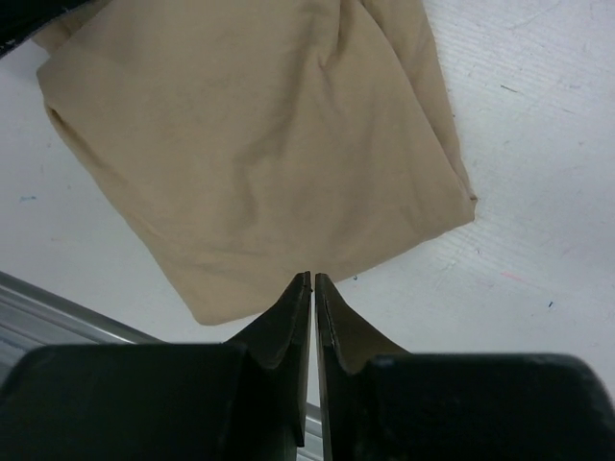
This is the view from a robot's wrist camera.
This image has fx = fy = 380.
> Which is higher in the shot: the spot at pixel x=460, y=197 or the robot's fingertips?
the spot at pixel x=460, y=197
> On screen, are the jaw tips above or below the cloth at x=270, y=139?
below
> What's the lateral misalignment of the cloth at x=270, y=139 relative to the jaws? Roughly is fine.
2 centimeters to the left
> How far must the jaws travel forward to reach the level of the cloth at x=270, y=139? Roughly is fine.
around 9 centimeters
